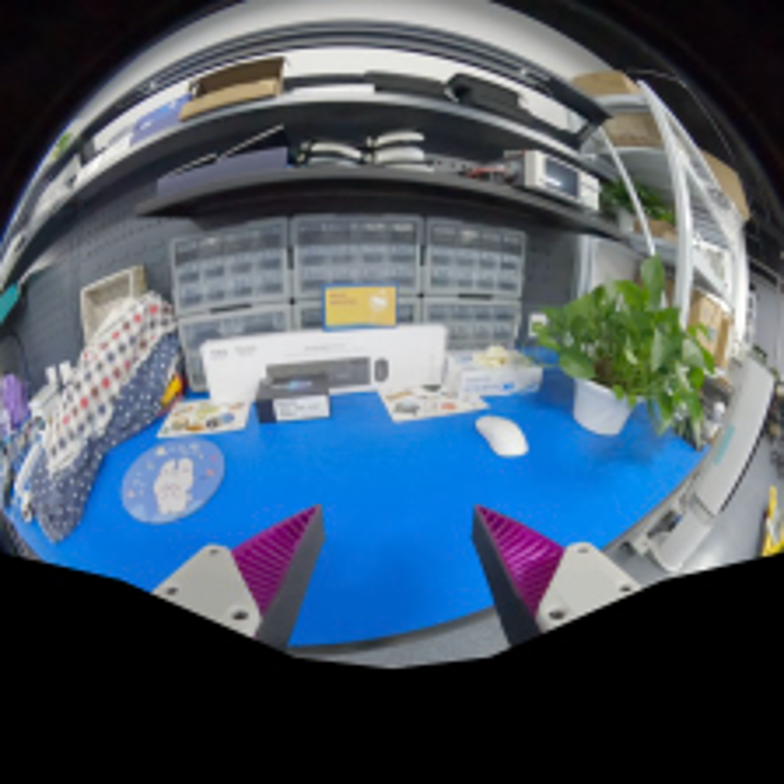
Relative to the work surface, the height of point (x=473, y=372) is 6.3 cm.
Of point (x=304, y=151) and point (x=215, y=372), point (x=304, y=151) is higher.
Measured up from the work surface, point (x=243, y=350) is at 11.8 cm.
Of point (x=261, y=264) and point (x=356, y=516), point (x=261, y=264) is higher.
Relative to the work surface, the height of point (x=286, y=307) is 18.6 cm.
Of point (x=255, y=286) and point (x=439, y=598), point (x=439, y=598) is lower.
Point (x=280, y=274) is 26.0 cm above the work surface.
